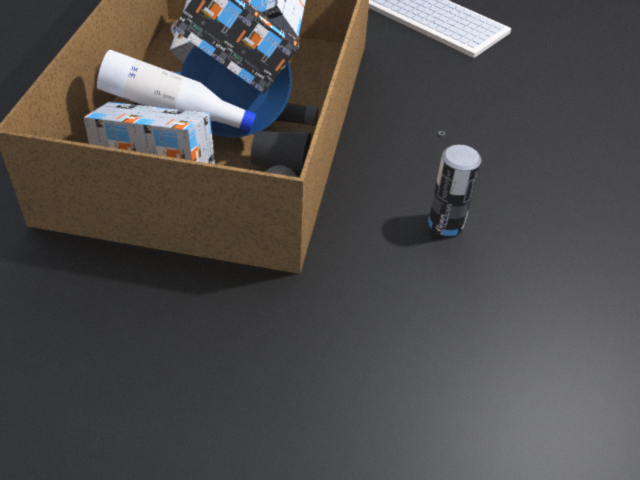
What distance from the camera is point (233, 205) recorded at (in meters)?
0.932

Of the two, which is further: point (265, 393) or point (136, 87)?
point (136, 87)

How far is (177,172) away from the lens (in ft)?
2.982

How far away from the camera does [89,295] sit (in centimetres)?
96.1

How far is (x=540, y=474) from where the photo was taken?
2.663 ft

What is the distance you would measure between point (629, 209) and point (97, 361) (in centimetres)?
80.7

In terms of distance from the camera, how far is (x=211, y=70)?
1151 mm

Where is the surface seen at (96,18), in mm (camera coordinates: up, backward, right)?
(346, -1137, -349)

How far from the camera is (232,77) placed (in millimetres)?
1147

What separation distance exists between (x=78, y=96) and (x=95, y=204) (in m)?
0.233

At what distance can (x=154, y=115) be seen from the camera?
102.7cm

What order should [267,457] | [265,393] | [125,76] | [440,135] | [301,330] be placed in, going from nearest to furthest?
1. [267,457]
2. [265,393]
3. [301,330]
4. [125,76]
5. [440,135]

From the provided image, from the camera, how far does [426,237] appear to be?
1060 millimetres

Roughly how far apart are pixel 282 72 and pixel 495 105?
40.6cm

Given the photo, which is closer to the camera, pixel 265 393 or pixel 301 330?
pixel 265 393

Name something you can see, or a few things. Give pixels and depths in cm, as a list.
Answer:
- cup [280,150]: 108.6 cm
- bottle [166,90]: 105.9 cm

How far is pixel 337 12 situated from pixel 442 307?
664 mm

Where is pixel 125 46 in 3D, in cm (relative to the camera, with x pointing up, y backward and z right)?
(33.6, -126.3, -33.8)
